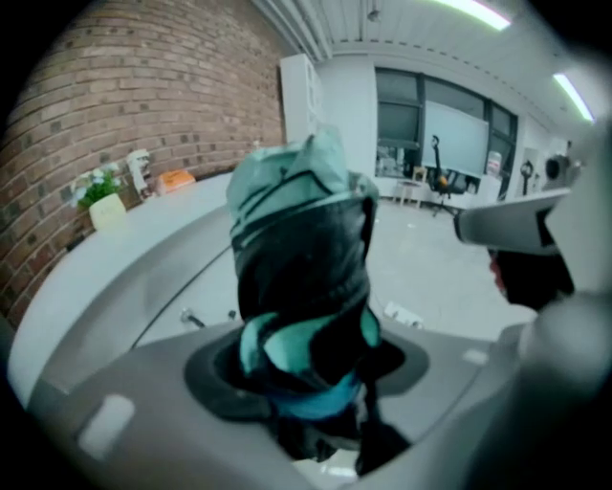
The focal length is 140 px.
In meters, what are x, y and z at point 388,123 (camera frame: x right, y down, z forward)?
(1.417, -2.113, 1.861)

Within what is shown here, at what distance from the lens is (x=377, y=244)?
1275 mm

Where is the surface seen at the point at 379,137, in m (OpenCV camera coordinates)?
(1.261, -1.896, 2.022)

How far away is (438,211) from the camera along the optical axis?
2018 mm

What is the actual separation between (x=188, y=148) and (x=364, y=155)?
2.453 m

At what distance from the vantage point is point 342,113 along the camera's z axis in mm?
1781

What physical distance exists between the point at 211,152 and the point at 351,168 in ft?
7.307

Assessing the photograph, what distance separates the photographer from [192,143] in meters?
0.505

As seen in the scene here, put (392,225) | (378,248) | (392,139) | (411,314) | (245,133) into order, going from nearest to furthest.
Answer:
(411,314), (245,133), (378,248), (392,225), (392,139)

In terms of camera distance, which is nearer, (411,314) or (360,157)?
(411,314)

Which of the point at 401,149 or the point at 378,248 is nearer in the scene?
the point at 378,248

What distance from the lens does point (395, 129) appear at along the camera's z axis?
6.203ft

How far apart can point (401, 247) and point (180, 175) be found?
1.627 metres

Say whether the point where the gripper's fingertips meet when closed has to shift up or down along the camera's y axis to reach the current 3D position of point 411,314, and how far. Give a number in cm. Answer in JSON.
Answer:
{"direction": "down", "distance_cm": 33.0}

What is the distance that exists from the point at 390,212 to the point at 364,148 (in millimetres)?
1165

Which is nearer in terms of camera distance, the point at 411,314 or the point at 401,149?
the point at 411,314

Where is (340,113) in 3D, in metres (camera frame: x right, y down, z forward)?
(0.537, -2.101, 1.786)

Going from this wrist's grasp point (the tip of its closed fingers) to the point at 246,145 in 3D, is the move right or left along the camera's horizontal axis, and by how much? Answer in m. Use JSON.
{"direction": "left", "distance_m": 0.440}

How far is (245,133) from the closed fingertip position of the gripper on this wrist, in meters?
1.190

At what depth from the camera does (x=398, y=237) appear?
1.356 meters

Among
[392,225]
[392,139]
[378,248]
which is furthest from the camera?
[392,139]

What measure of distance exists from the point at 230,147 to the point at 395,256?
1.467 meters

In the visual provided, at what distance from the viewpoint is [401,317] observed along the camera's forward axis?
0.647 meters

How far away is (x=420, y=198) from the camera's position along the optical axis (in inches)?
85.14

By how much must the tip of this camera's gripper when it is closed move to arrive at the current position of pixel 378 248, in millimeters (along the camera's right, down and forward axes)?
(632, -26, 1112)

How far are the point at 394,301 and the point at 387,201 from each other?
7.313 feet

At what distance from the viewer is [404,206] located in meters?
2.194
